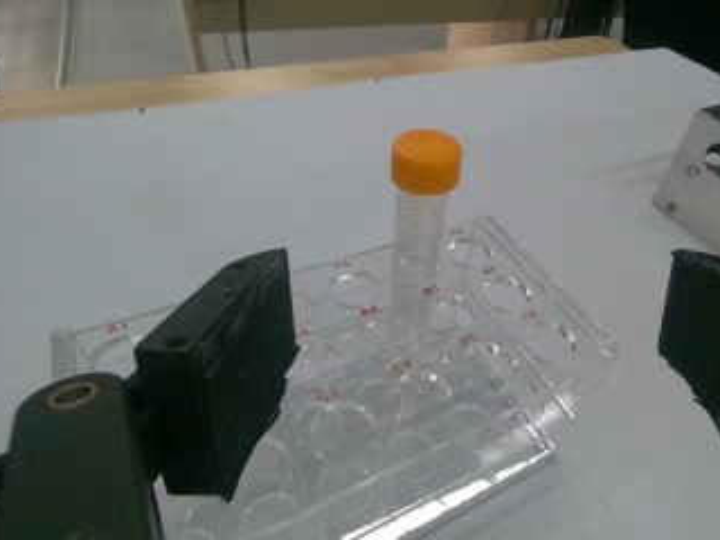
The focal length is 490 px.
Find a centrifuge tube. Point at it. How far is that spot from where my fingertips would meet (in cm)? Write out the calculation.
Where the fingertips would meet: pixel (470, 278), depth ≈ 11.2 cm
Centrifuge tube: pixel (426, 151), depth ≈ 14.2 cm
Forward = object depth - fingertip depth = 14.2 - 11.2 = 3.0 cm
Right of the fingertips ≈ -1.0 cm
Down from the fingertips ≈ -3.6 cm
Straight-line distance = √(forward² + right² + down²) = √(3.0² + (-1.0)² + (-3.6)²) = 4.8 cm
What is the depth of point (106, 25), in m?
2.236
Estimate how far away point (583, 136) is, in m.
0.420
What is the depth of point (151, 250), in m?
0.270
